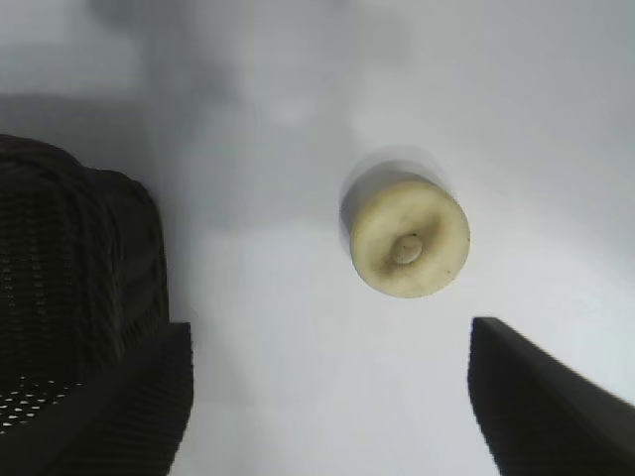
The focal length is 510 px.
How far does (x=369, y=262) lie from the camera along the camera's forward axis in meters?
0.250

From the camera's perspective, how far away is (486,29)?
0.830 feet

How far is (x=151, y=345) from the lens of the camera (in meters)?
0.104

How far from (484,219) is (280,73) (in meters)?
0.131

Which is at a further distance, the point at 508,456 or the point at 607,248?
the point at 607,248

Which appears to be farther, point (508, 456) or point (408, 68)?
point (408, 68)

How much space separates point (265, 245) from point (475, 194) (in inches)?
4.54

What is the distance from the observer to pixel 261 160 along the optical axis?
27.6cm

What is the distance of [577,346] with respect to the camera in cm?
26.6

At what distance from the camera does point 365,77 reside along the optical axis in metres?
0.263

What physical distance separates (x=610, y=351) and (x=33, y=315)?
0.317 meters

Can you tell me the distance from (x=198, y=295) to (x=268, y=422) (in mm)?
84

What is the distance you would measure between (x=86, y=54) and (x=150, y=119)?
0.050 meters

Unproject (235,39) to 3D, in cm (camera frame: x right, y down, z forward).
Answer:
(-4.5, -9.9, 27.1)

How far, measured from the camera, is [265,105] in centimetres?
27.3

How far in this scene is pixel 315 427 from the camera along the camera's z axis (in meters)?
0.292

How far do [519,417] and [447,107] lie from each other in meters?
0.193

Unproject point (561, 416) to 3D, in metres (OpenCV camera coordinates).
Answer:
(0.037, 0.029, 0.079)

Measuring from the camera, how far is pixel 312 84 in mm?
268

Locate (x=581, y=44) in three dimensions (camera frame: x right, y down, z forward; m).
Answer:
(0.126, -0.088, 0.248)

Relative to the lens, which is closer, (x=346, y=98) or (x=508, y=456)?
(x=508, y=456)
